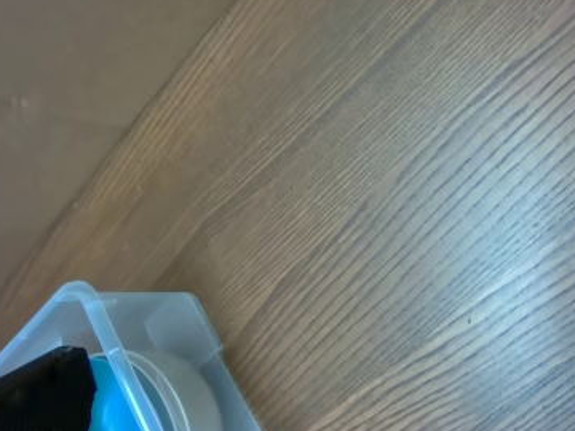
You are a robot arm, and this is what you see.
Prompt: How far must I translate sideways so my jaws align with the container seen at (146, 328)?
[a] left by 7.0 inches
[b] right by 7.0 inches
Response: [a] left by 7.0 inches

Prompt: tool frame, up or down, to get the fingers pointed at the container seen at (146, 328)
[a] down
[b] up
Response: [a] down

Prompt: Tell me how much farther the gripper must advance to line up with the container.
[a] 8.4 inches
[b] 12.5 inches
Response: [b] 12.5 inches

